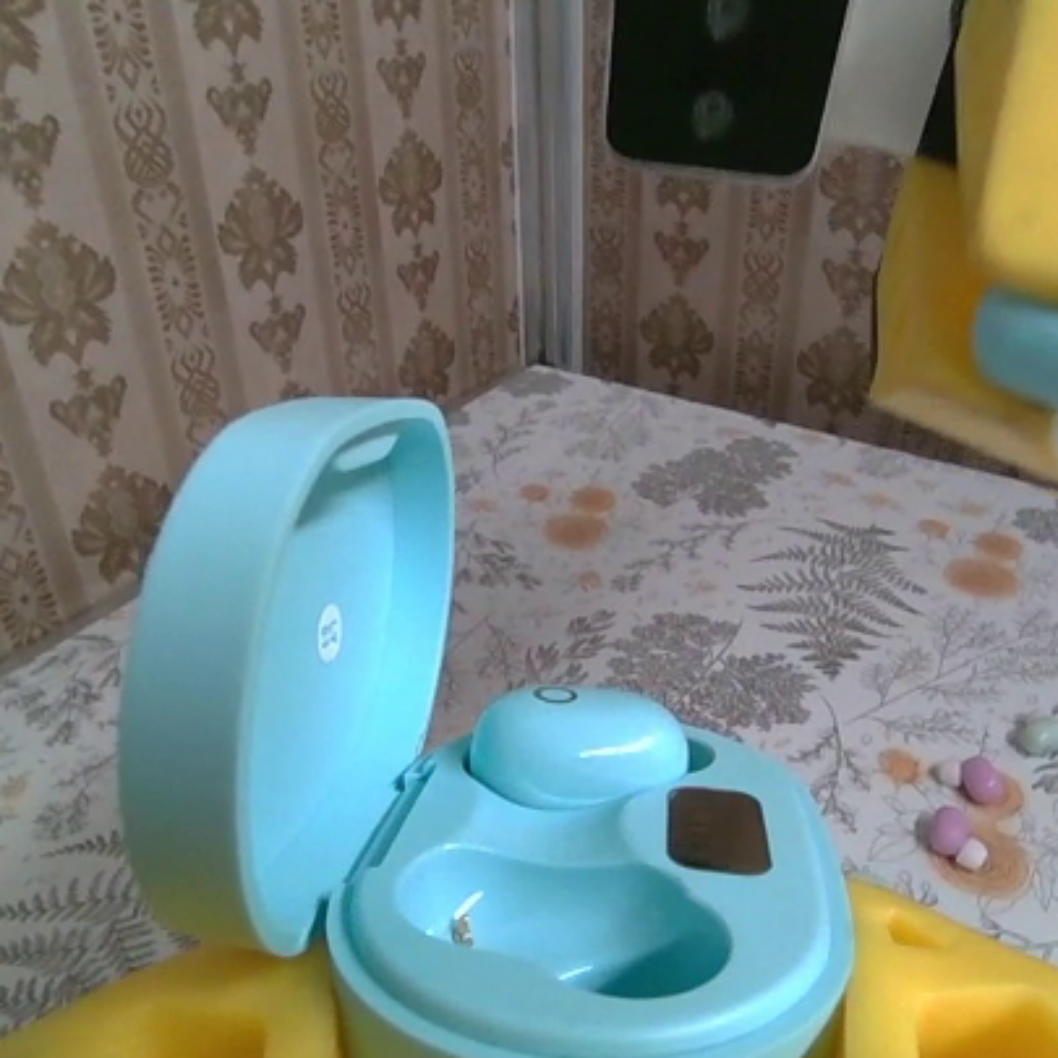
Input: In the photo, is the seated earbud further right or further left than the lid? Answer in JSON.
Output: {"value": "right"}
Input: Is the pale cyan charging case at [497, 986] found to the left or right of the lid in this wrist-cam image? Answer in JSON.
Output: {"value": "right"}
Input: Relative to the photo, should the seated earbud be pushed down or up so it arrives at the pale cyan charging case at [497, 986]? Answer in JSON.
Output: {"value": "down"}
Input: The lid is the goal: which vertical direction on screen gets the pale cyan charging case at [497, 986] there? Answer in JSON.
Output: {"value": "up"}
